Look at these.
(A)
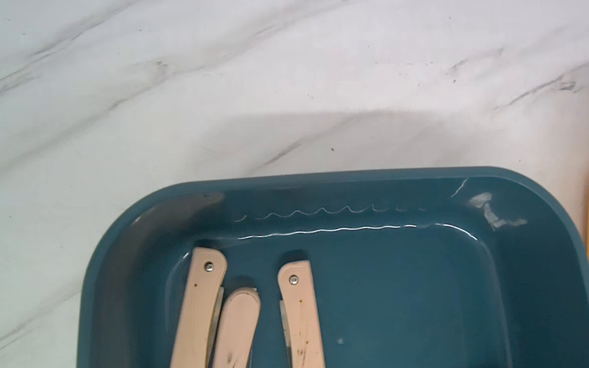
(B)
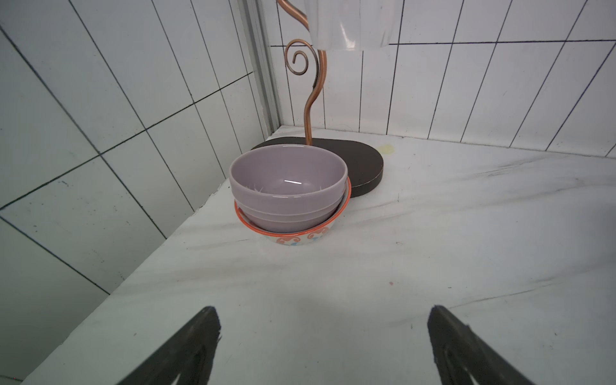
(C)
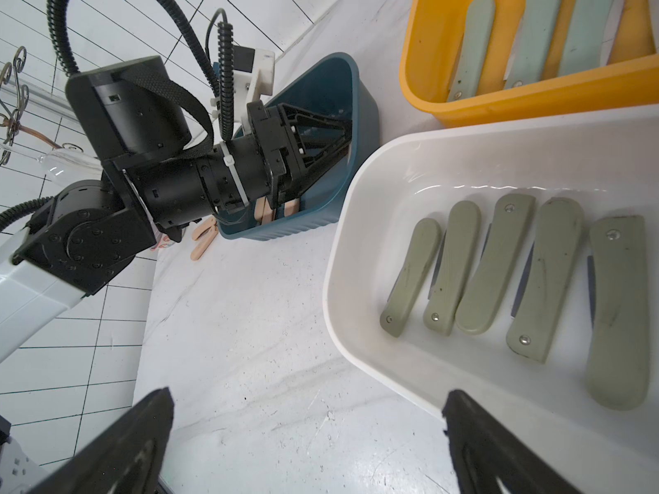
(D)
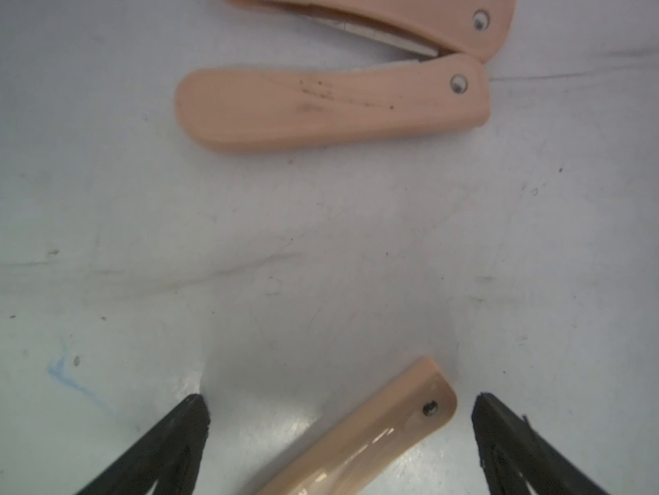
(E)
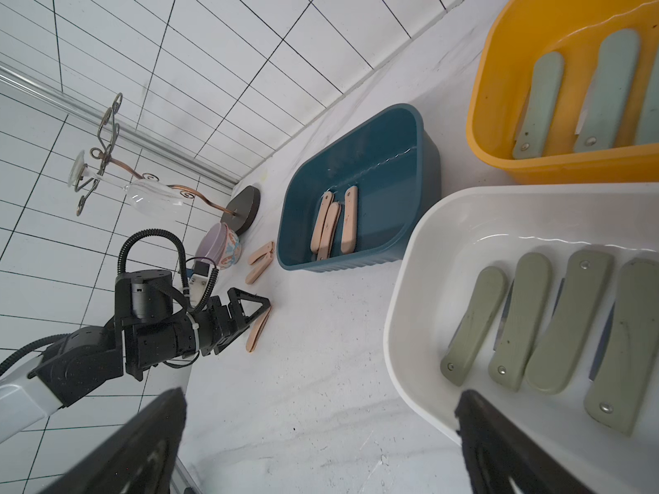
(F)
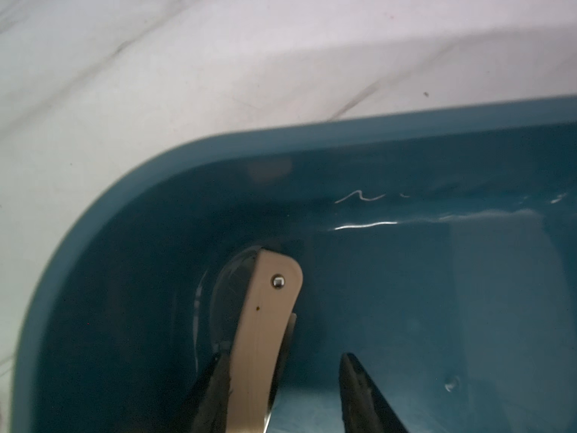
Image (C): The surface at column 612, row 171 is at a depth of 175 millimeters.
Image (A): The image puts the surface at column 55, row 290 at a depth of 207 millimeters.
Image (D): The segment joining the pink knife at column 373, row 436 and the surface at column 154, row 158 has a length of 113 millimeters.
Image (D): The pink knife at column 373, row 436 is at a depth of 97 millimeters.
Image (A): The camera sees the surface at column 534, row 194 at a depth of 168 millimeters.
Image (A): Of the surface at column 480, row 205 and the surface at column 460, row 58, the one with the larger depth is the surface at column 460, row 58.
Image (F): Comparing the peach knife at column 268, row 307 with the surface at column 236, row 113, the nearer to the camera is the peach knife at column 268, row 307.
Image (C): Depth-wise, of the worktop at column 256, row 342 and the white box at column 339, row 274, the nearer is the white box.
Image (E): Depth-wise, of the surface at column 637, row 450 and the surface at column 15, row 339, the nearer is the surface at column 637, row 450.
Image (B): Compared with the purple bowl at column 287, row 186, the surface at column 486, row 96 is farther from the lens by 95 millimeters.
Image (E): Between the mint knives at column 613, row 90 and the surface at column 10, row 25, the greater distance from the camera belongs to the surface at column 10, row 25.
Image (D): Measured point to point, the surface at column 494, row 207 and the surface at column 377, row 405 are 77 millimeters apart.
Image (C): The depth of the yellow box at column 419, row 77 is 238 millimeters.
